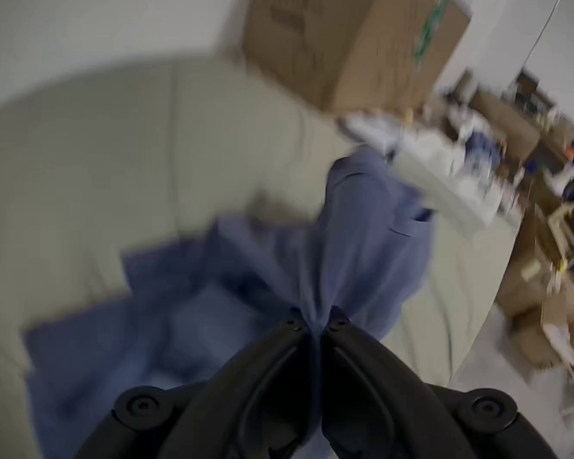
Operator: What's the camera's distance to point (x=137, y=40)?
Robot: 22.8 in
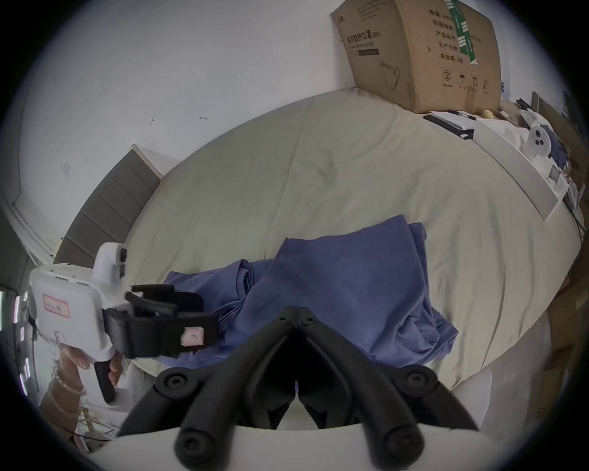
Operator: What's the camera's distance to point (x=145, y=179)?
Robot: 35.3 in
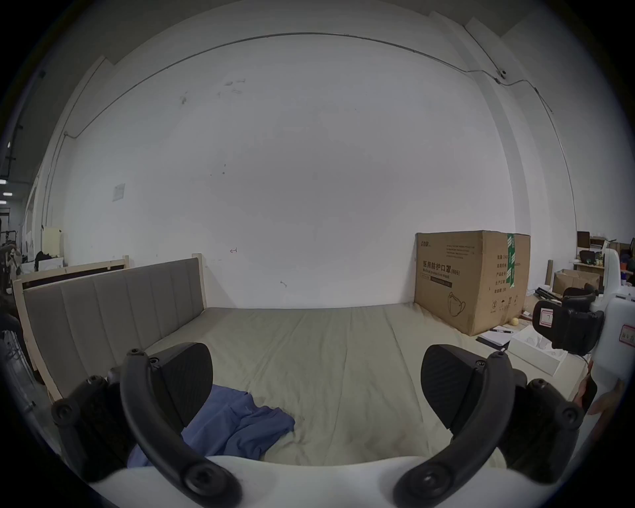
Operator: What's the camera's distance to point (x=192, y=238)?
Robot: 44.7 in
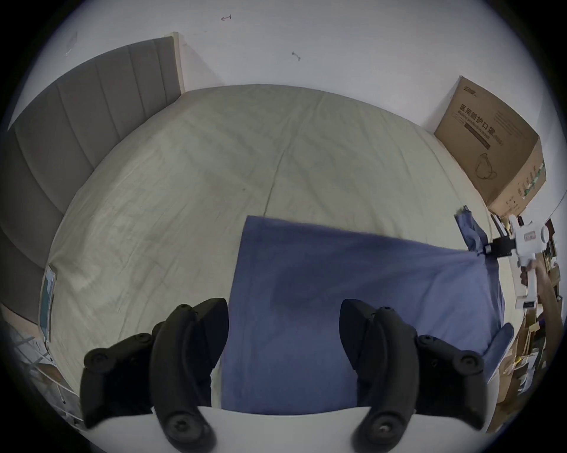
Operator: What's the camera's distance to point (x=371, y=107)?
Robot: 23.0 in
